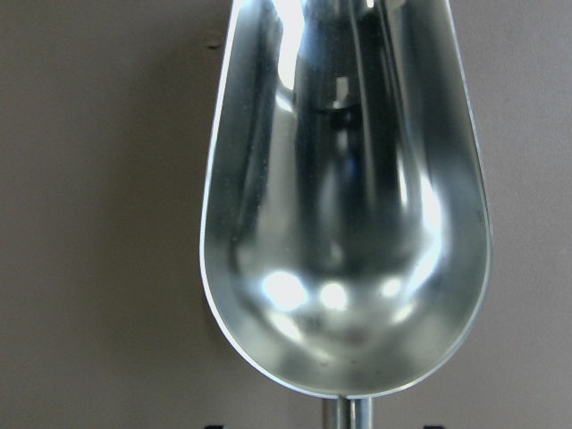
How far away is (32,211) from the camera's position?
16.6cm

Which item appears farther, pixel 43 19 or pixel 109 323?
pixel 109 323

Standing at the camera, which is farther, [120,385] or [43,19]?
[120,385]

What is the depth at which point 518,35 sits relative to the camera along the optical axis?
16.4 cm

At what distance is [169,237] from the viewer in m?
0.173

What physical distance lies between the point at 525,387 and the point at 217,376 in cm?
14.9

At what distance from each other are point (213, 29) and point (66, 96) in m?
0.061

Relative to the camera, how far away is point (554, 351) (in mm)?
198

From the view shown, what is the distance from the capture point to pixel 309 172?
157mm

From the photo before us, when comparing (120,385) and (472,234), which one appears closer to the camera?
(472,234)

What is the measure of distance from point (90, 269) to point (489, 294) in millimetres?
176

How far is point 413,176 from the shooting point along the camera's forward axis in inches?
6.30

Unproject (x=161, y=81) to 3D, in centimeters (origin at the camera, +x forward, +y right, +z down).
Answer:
(15.9, -4.8, -5.1)

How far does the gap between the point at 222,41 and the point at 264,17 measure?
22mm

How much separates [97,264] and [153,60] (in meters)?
0.086

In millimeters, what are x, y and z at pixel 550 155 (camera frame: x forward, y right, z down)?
(176, 113, -25)

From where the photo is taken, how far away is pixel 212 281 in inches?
5.84

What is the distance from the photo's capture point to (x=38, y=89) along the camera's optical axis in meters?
0.157

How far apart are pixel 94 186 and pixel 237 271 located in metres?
0.069

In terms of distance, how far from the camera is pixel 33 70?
0.155 meters

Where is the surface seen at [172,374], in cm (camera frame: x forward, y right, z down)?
(18.6, -5.2, 7.3)
